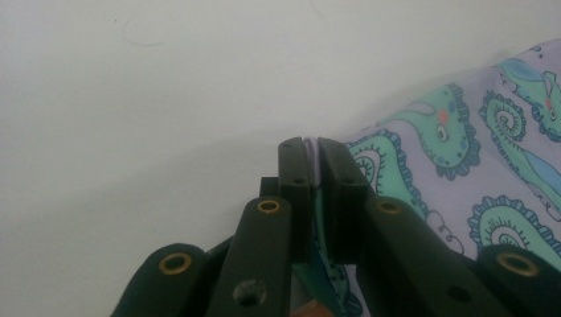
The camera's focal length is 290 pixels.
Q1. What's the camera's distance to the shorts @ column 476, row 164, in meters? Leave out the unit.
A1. 0.142

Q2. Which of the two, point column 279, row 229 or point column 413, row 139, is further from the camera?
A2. point column 413, row 139

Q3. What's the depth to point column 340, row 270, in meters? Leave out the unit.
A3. 0.087

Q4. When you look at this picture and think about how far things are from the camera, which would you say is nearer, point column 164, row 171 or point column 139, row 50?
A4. point column 164, row 171

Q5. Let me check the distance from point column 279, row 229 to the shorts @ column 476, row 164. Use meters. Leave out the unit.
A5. 0.125

